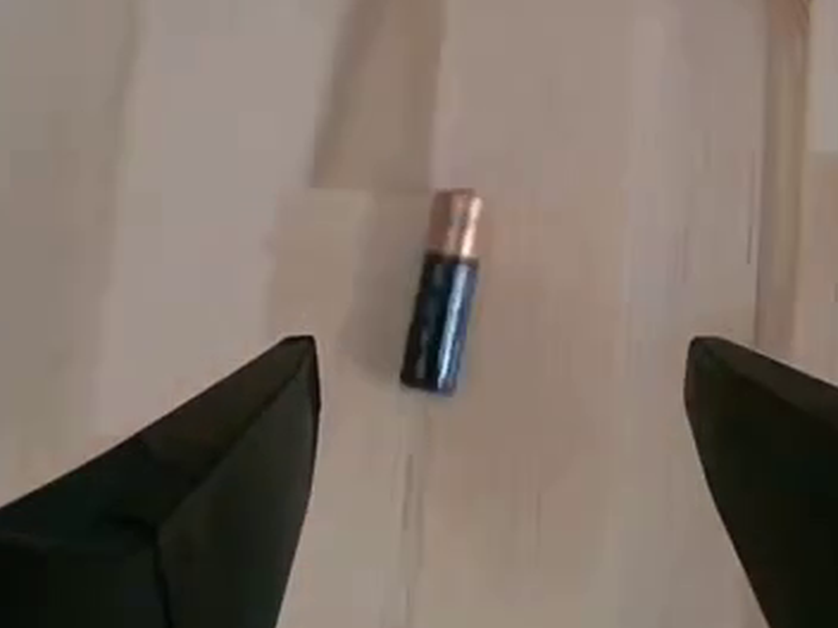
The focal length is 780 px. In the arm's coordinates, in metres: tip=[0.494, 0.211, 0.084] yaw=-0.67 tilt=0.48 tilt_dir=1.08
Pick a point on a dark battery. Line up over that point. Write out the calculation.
Dark battery: pixel (453, 260)
Going straight down, the gripper lands at: (516, 349)
Gap right in the picture ~ -0.016 m
Gap up in the picture ~ 0.022 m
Picture right, in the arm's axes = (cos(yaw), sin(yaw)) = (cos(-0.67), sin(-0.67)) = (0.784, -0.621)
Picture up, in the arm's axes = (-sin(yaw), cos(yaw)) = (0.621, 0.784)
Move = gap right * picture right + gap up * picture up = -0.016 * (0.784, -0.621) + 0.022 * (0.621, 0.784) = (0.001, 0.027) m
Goal = tip + move = (0.494, 0.211) + (0.001, 0.027) = (0.495, 0.238) m
Distance to move = sqrt(0.001**2 + 0.027**2) = 0.027 m
Lined up before moving (within 0.02 m)? 0.027 >= 0.02, so no
